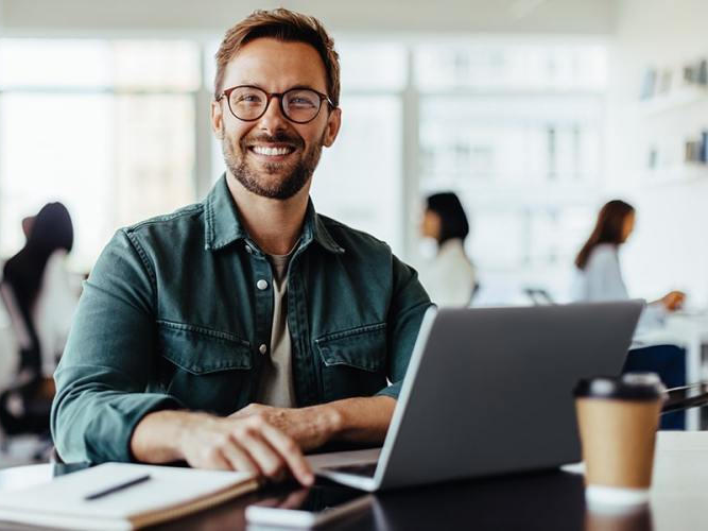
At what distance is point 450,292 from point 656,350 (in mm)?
3100

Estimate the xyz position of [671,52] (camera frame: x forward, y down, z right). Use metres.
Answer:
(6.57, -1.24, 1.85)

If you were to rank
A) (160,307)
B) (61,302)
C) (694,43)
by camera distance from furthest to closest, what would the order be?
(694,43) > (61,302) > (160,307)

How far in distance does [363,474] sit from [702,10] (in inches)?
224

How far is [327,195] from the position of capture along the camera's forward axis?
758cm

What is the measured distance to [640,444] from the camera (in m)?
0.99

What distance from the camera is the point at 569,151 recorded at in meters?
7.73

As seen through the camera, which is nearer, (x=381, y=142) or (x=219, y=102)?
(x=219, y=102)

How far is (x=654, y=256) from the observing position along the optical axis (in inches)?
272

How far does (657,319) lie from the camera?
5219mm

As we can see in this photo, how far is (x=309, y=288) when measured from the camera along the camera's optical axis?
168 cm

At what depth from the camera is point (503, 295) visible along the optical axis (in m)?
7.49

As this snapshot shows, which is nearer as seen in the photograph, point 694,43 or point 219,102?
point 219,102

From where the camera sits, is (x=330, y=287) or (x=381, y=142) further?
(x=381, y=142)

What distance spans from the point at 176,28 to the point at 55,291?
237 cm

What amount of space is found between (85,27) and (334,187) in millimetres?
1970

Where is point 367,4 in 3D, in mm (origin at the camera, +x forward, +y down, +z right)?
(7084, -1669, 87)

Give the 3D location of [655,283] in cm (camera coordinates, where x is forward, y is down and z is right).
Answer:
(694, 11, 186)

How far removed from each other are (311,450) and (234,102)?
60 centimetres

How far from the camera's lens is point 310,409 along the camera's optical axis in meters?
1.31

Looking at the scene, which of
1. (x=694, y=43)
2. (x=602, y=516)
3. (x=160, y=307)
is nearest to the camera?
(x=602, y=516)

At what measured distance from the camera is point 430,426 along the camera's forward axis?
102cm

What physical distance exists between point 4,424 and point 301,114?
3.93 metres
